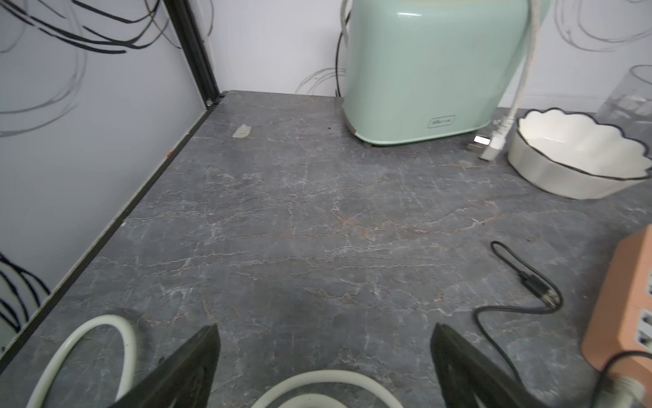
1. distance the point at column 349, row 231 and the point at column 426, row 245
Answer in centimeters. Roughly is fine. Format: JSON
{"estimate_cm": 8}
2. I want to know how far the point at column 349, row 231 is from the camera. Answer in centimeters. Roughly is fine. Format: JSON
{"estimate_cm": 26}
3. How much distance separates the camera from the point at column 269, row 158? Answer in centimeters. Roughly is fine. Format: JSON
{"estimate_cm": 34}
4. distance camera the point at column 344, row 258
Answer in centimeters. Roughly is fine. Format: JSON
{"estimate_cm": 24}
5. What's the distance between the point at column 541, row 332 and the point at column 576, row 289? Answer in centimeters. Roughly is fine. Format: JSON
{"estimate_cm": 7}
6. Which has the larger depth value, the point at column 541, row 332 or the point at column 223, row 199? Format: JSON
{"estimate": "point at column 223, row 199"}
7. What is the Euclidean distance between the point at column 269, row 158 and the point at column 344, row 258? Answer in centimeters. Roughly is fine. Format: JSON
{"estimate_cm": 18}
